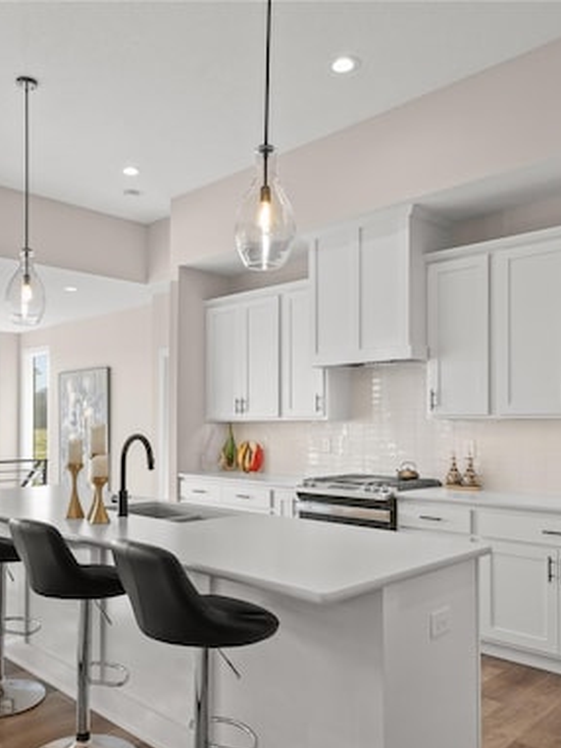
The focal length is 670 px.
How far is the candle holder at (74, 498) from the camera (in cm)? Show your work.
Edge pixels: (75, 462), (75, 520)
Physical size ~ 25.1 cm
Size in the image = 520 - 462 = 58 px
Distance = focal length * physical size / size in the image = 670 * 25.1 / 58 = 289.9 cm
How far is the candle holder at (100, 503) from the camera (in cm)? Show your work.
Edge pixels: (99, 476), (99, 524)
Physical size ~ 20.2 cm
Size in the image = 524 - 476 = 48 px
Distance = focal length * physical size / size in the image = 670 * 20.2 / 48 = 282.0 cm
